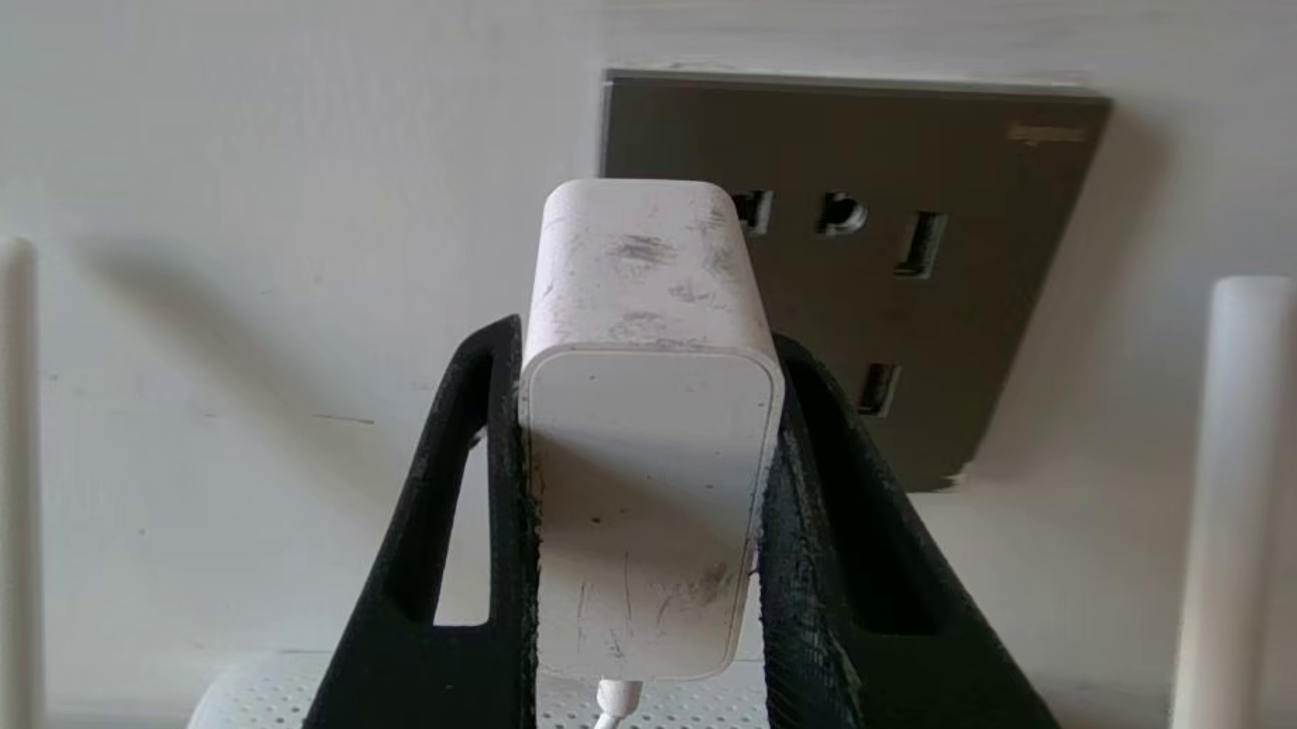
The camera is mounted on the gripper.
**Suppose the white adapter gets packed so it sits right over the wall socket. In the photo, does the white adapter move right or left?**
Right

**A helper must lay a rope straight from the camera to one object. Which requires the longest rope, the wall socket or the white adapter?**
The wall socket

**If the white adapter rolls and bumps the wall socket, does the wall socket get pushed right or left as the camera sees it?**
Right

**Would the camera flash's light be weaker by the time it reached the wall socket than at the white adapter?**
Yes

